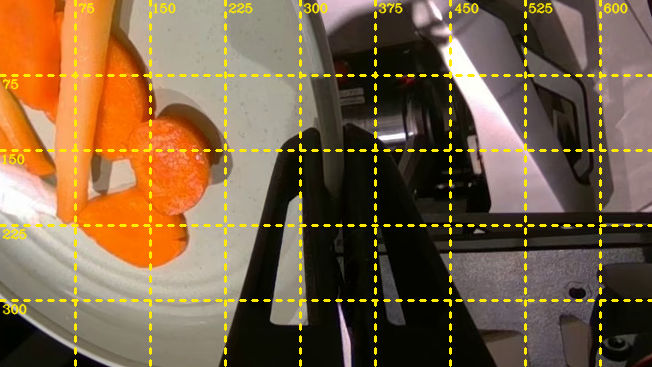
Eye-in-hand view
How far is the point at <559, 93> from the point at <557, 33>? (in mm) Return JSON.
{"value_mm": 241}

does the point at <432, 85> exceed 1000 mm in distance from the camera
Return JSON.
{"value": false}

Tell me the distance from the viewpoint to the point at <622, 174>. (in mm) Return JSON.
{"value_mm": 1164}

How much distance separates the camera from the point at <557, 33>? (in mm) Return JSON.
{"value_mm": 1040}

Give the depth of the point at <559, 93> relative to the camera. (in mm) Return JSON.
{"value_mm": 857}

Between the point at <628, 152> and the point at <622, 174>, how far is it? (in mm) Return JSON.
{"value_mm": 52}

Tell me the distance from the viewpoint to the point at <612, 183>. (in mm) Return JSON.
{"value_mm": 1181}

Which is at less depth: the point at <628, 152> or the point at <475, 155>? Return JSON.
{"value": "point at <475, 155>"}

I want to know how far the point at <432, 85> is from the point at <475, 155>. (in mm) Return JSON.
{"value_mm": 135}

